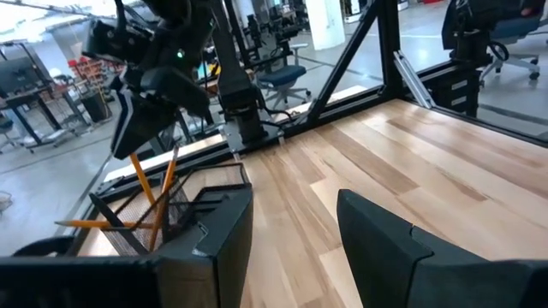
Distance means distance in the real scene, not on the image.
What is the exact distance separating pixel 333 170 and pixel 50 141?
5.698 m

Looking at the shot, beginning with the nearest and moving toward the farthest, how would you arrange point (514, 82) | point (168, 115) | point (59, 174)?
point (168, 115)
point (514, 82)
point (59, 174)

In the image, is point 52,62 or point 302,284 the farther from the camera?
point 52,62

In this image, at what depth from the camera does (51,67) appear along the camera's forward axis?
4.410 metres

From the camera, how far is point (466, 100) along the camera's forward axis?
727 millimetres

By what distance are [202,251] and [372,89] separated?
726 millimetres

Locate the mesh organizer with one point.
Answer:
[184,215]

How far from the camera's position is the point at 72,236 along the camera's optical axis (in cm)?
47.9

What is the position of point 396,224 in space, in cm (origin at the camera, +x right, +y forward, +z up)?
(3.3, 7.5, -1.8)

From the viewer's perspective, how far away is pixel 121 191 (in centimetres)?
59.8

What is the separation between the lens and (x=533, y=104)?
2258 millimetres

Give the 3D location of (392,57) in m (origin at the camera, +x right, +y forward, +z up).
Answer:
(0.270, 0.639, 0.229)

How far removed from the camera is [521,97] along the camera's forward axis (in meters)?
2.394

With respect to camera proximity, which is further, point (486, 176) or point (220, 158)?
point (220, 158)

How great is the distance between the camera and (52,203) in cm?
271.3

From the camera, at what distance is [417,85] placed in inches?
24.30

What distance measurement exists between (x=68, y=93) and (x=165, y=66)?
550.8cm

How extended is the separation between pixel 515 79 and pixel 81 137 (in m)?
5.943
